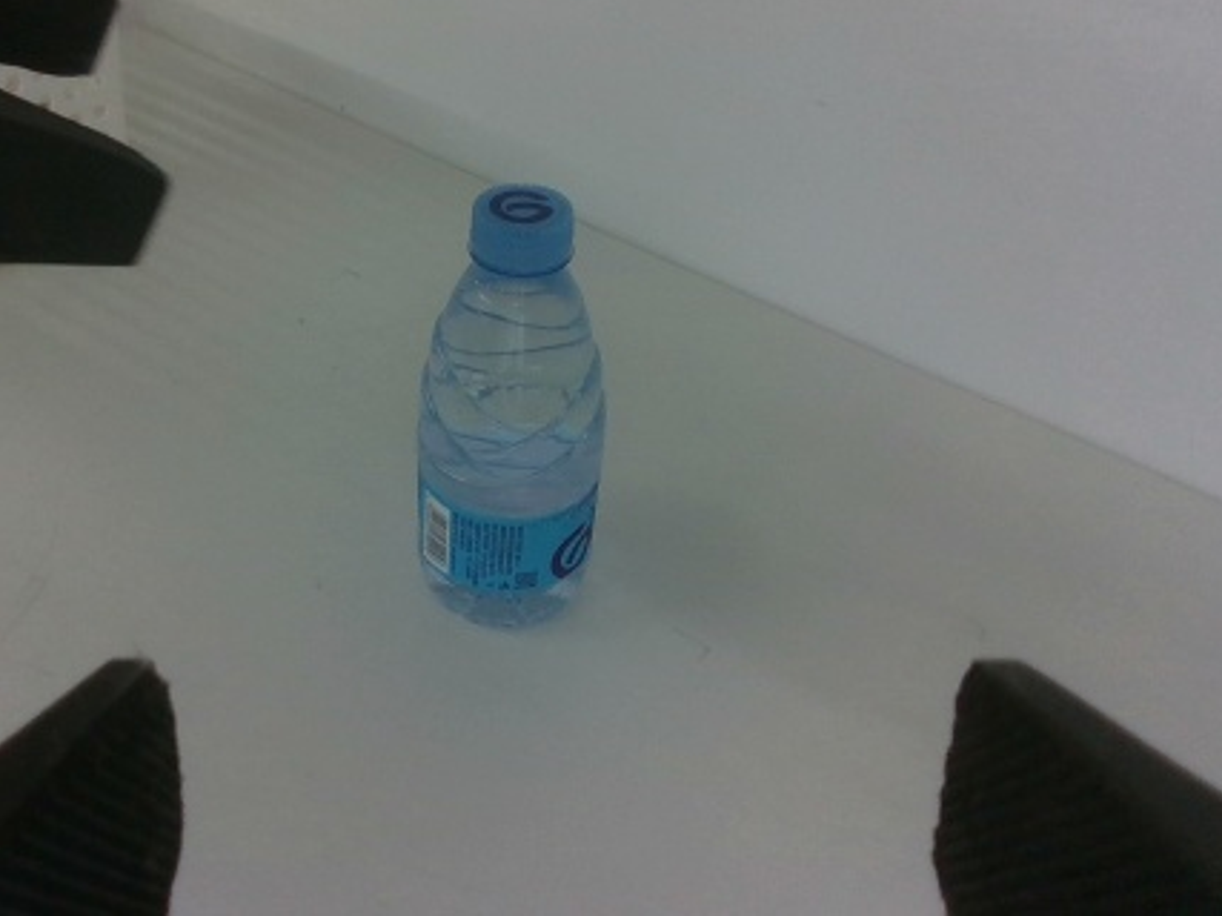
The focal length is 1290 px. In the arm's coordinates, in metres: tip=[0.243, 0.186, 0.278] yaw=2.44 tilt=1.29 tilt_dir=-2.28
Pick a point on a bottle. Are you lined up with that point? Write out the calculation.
Bottle: pixel (510, 390)
Where the gripper would land, going straight down: below the image
Offset right in the image ~ 0.001 m
Offset up in the image ~ 0.254 m
Image right, in the arm's axes = (cos(yaw), sin(yaw)) = (cos(2.44), sin(2.44)) = (-0.764, 0.645)
Image up, in the arm's axes = (-sin(yaw), cos(yaw)) = (-0.645, -0.764)
Move = offset right * image right + offset up * image up = 0.001 * (-0.764, 0.645) + 0.254 * (-0.645, -0.764) = (-0.165, -0.193) m
New position = tip + move = (0.243, 0.186) + (-0.165, -0.193) = (0.078, -0.007) m
Distance to move = sqrt((-0.165)**2 + (-0.193)**2) = 0.254 m
Lined up (within 0.02 m)? 0.254 >= 0.02, so no
